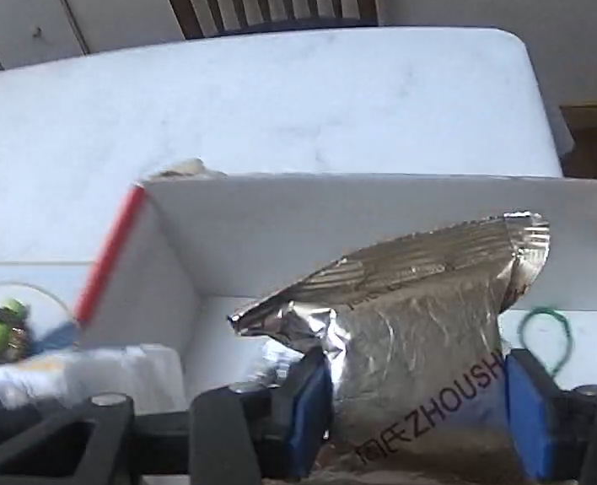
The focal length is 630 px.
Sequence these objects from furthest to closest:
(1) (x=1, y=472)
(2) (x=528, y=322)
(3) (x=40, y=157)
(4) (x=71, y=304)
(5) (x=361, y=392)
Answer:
1. (3) (x=40, y=157)
2. (4) (x=71, y=304)
3. (2) (x=528, y=322)
4. (5) (x=361, y=392)
5. (1) (x=1, y=472)

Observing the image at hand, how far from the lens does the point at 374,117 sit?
0.513 metres

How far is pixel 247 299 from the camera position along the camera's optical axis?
42.2 cm

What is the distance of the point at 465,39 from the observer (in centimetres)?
55.7

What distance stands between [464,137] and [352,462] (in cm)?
38.4

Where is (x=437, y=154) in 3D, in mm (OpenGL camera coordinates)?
(105, 67, -469)

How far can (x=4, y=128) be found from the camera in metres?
0.666

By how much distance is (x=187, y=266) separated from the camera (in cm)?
41.0

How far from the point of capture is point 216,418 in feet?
0.300

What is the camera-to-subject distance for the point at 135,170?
0.548m

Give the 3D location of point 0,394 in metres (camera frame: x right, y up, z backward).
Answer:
(-0.093, -0.046, -0.174)

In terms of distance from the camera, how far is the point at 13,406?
171mm

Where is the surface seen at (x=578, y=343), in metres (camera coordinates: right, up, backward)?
(0.161, -0.061, -0.338)

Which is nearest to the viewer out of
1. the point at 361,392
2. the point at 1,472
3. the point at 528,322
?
the point at 1,472

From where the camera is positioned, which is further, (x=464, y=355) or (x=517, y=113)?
(x=517, y=113)

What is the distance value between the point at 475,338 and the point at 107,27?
60.49 inches

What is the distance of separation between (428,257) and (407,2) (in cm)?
128.1

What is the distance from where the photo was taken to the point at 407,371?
0.134 metres

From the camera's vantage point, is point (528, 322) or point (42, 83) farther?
point (42, 83)

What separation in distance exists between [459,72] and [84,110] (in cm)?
38.8

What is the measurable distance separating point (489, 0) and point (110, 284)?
1.197 meters

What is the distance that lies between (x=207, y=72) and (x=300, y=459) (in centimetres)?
57.0

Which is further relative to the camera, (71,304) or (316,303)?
(71,304)
